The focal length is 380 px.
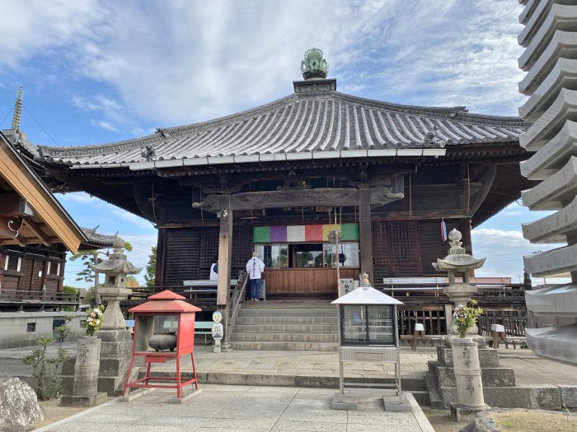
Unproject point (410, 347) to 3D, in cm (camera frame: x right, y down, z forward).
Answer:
(355, 383, 1116)

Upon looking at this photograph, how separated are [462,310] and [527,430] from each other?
2.70m

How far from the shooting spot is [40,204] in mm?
4609

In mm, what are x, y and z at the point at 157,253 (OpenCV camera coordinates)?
(-5400, 1533, 15891)

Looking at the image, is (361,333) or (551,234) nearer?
(551,234)

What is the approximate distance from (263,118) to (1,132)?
1515 centimetres

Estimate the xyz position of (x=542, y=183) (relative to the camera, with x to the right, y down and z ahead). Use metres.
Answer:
(1.33, -0.17, 2.00)

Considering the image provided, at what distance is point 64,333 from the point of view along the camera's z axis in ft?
26.1

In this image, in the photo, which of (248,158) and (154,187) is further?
(154,187)

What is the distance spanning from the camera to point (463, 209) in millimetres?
13438

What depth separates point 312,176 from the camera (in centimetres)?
1217

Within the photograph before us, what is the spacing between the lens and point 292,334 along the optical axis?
10.8 m

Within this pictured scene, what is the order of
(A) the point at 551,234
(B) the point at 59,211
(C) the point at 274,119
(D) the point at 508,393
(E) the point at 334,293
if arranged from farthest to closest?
1. (C) the point at 274,119
2. (E) the point at 334,293
3. (D) the point at 508,393
4. (B) the point at 59,211
5. (A) the point at 551,234

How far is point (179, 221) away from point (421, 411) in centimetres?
1195

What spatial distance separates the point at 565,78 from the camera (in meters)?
1.94

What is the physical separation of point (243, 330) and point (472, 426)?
26.7ft

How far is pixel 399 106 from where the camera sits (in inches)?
673

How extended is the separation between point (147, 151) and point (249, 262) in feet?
16.5

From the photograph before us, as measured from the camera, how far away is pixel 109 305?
805 cm

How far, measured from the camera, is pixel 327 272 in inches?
579

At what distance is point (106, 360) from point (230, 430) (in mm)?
3751

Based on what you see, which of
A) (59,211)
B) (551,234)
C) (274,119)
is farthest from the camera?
(274,119)
